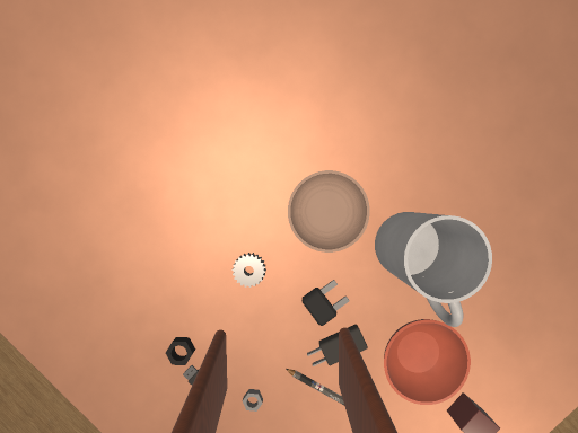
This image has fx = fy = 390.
straight-line distance the bowl seen at (329, 211) to the charger seen at (332, 346) - 6in
straight-line distance the gear seen at (244, 274) to pixel (12, 35) - 14in
straight-line distance the pencil seen at (316, 386) to the nut seen at (177, 358) - 6in
